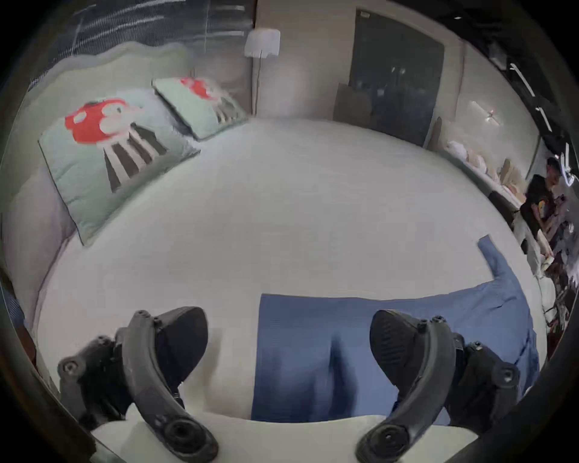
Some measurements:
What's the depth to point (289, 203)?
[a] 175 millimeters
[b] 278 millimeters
b
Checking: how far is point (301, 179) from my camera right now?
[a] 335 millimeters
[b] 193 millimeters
a
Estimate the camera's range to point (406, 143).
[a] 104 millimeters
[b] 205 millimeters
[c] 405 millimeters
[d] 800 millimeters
d
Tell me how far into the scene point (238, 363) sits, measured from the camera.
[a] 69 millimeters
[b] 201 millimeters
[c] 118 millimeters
c
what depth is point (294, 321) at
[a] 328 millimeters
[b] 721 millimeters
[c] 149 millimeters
c
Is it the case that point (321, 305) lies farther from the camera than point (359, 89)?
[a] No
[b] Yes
a
